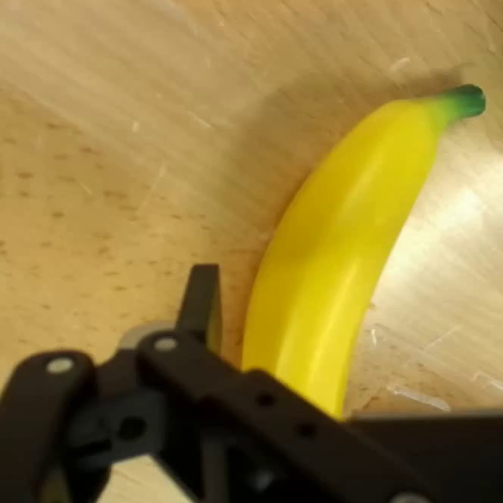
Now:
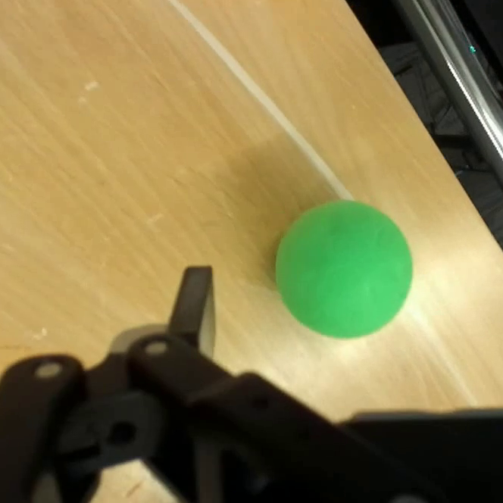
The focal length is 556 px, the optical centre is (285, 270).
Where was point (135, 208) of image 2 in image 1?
[374, 52]
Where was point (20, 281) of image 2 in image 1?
[242, 167]
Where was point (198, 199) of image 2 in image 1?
[454, 30]
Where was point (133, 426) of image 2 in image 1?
on the gripper
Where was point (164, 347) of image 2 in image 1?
on the gripper
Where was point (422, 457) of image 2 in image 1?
on the gripper
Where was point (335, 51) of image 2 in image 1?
out of view
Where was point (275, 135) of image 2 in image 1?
out of view
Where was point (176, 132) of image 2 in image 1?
out of view
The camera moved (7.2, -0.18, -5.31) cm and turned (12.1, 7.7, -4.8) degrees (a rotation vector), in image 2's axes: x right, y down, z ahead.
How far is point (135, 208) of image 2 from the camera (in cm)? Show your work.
In image 1: (374, 52)
Lens distortion: small
Corrected for the turn = (374, 52) rotated by (-12.1, -7.7, 4.8) degrees = (307, 185)
Parallax in x = 307 - 135 = 172 px
Pixels from centre = 307 - 285 = 22 px
Depth = (focal length * move right - pixels from centre * move ahead) / parallax = (556 * 7.2 - 22 * (-5.31)) / 172 = (4003.2 - (-116.82)) / 172 = 4120.02 / 172 = 24.0 cm
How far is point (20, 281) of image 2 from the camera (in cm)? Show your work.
In image 1: (242, 167)
Lens distortion: small
Corrected for the turn = (242, 167) rotated by (-12.1, -7.7, 4.8) degrees = (171, 278)
Parallax in x = 171 - 20 = 151 px
Pixels from centre = 171 - 285 = -114 px
Depth = (focal length * move right - pixels from centre * move ahead) / parallax = (556 * 7.2 - (-114) * (-5.31)) / 151 = (4003.2 - 605.34) / 151 = 3397.86 / 151 = 22.5 cm
